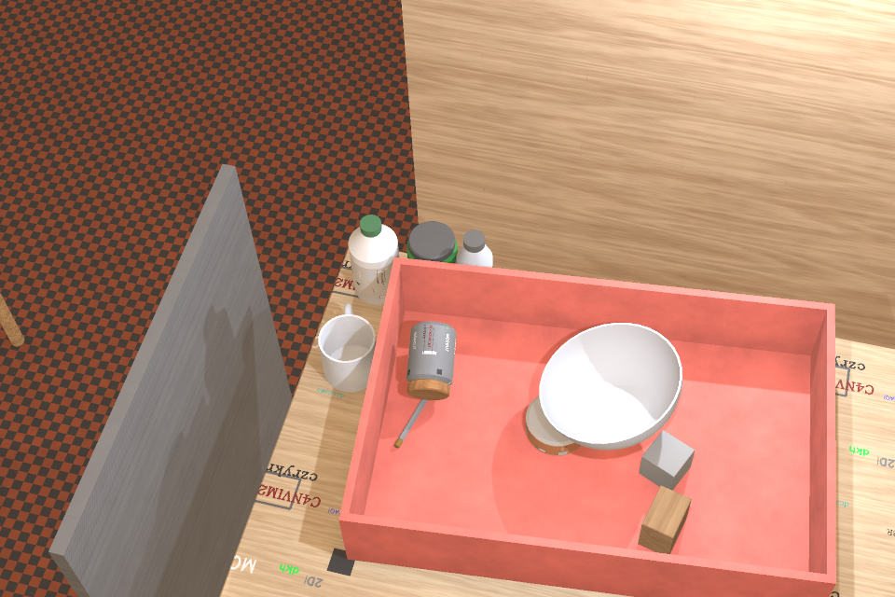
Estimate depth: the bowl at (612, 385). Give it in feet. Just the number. 6.2
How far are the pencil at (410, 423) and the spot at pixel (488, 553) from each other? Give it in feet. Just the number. 0.8
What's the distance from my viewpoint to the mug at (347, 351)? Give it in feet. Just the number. 6.5
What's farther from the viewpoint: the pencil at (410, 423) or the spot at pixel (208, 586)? spot at pixel (208, 586)
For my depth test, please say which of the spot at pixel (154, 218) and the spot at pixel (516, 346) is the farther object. spot at pixel (154, 218)
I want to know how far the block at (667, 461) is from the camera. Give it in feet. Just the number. 5.9
